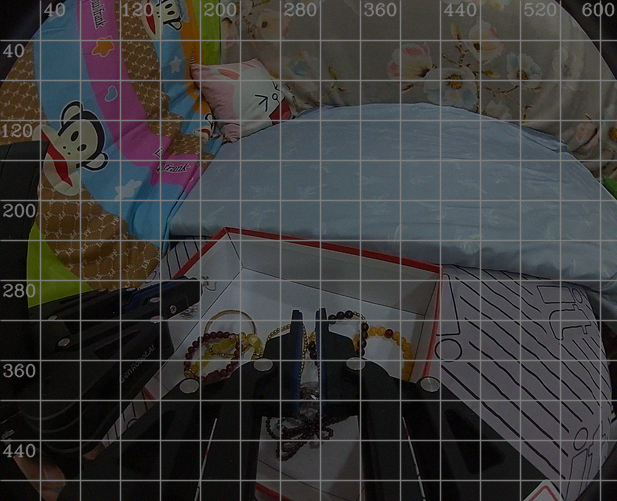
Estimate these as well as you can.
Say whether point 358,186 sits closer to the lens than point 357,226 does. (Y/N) N.
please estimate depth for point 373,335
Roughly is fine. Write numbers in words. Twenty centimetres.
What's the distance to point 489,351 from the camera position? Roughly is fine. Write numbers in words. Sixteen centimetres.
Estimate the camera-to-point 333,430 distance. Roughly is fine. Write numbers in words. Fourteen centimetres.
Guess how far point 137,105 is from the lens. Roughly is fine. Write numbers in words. Thirty-eight centimetres.
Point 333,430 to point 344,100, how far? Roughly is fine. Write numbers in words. One hundred four centimetres.
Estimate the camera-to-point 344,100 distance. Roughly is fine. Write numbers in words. Eighty-two centimetres.
